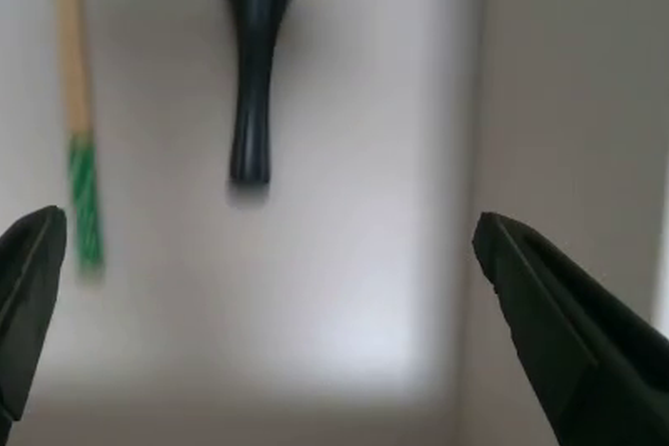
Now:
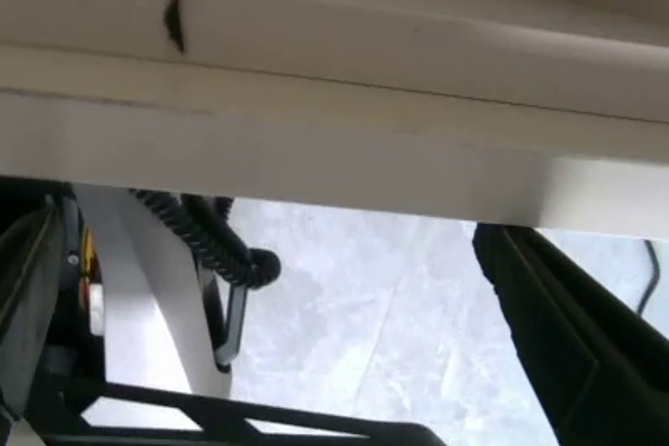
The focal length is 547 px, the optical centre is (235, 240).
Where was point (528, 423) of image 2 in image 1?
out of view
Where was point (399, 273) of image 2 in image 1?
out of view
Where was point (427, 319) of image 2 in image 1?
out of view
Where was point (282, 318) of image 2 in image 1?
out of view
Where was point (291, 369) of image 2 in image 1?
out of view
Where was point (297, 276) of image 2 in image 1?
out of view
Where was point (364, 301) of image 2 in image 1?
out of view
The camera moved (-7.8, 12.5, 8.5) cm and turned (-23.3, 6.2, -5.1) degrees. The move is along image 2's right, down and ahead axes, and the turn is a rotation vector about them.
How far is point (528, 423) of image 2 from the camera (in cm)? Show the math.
Same point in image 1: out of view, so can't triangulate
Depth by eye ≈ 107.1 cm
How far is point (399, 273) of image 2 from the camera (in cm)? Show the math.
Same point in image 1: out of view, so can't triangulate
Depth by eye ≈ 86.9 cm
